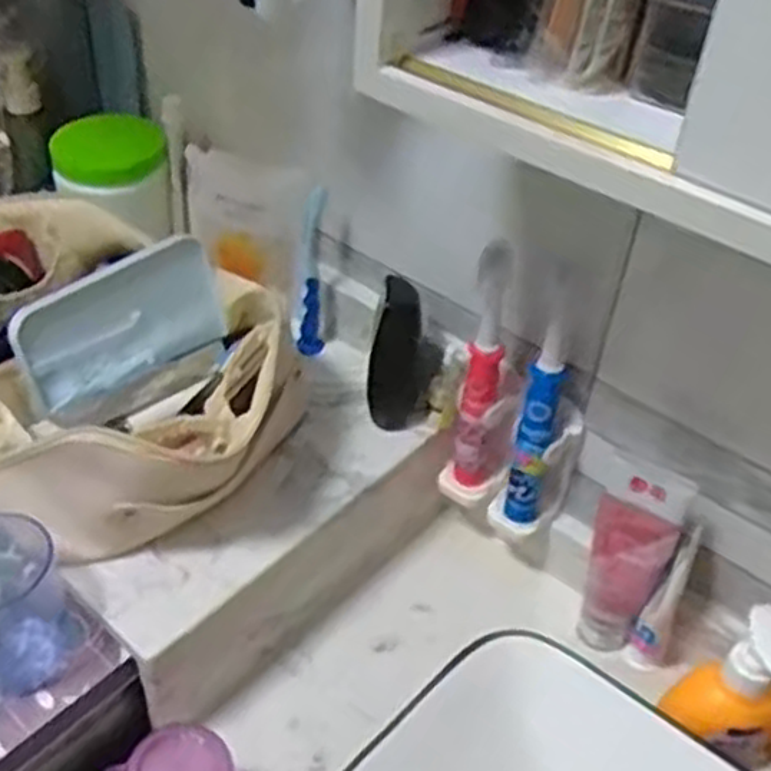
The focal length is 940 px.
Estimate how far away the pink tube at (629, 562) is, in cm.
61.0
